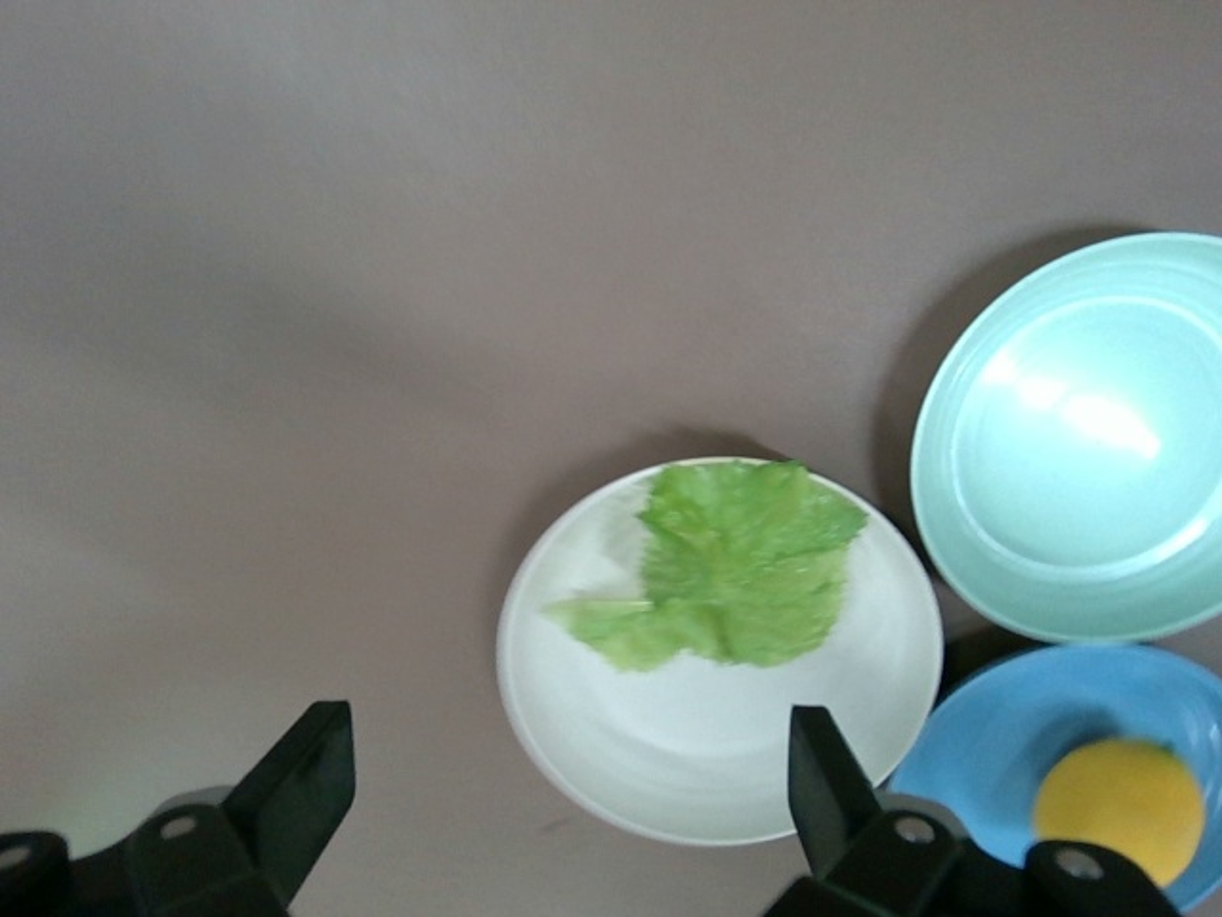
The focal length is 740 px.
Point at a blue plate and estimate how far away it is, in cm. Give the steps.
Pixel: (1066, 447)
Opposite edges: (1066, 256), (1066, 639)
Size in pixels = 639 - 256 = 383 px
Real size ≈ 18.8 cm
Depth = focal length × real size / size in pixels = 740 × 18.8 / 383 = 36.3 cm
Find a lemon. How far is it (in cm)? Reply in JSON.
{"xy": [1121, 793], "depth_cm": 36.1}
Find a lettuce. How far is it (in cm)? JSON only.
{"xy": [749, 543], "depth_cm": 35.7}
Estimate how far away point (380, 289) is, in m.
0.36
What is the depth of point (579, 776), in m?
0.41
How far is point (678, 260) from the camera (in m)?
0.35
